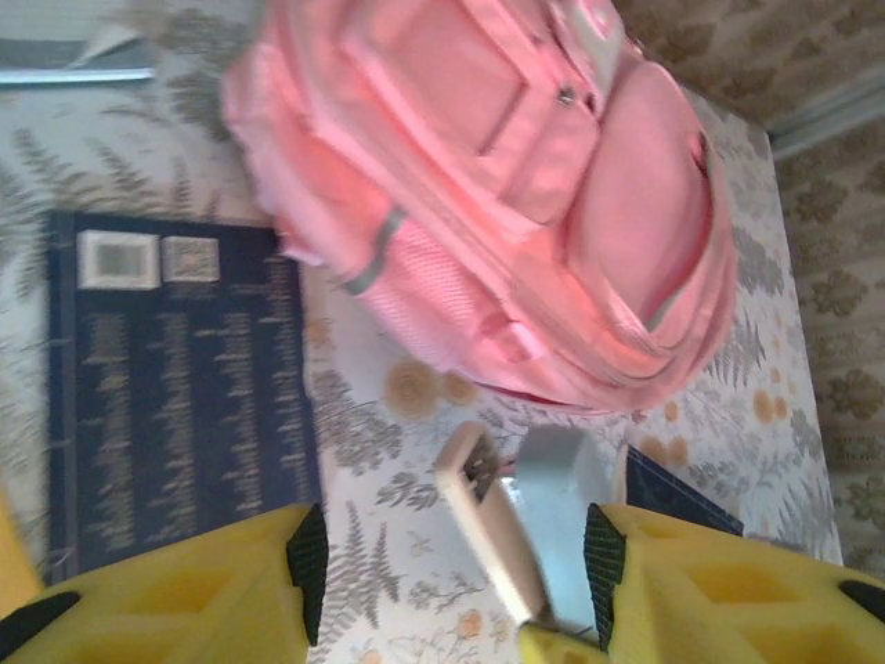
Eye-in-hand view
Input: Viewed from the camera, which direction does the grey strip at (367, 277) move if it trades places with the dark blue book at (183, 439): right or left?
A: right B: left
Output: B
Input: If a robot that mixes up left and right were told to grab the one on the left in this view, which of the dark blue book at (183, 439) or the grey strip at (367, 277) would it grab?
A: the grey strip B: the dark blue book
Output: A
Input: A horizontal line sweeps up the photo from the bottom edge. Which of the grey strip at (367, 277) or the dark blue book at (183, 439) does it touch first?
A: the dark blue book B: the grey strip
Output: A
